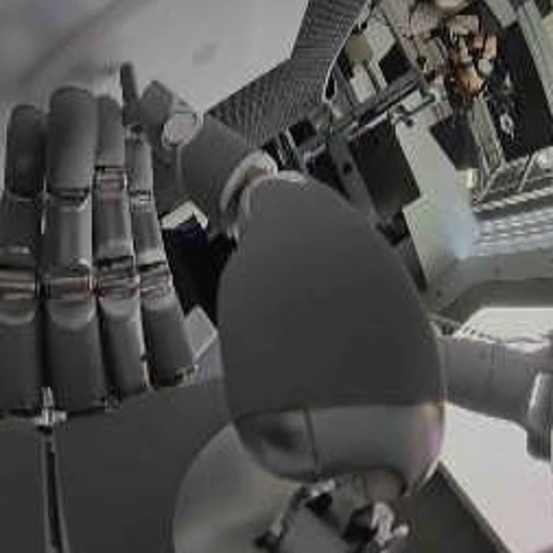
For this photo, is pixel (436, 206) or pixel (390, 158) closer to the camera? pixel (390, 158)
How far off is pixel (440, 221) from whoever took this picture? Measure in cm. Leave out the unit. 360
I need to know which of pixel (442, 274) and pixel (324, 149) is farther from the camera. pixel (442, 274)
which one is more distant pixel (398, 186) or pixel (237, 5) pixel (398, 186)
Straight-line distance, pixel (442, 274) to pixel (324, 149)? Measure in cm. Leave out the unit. 336
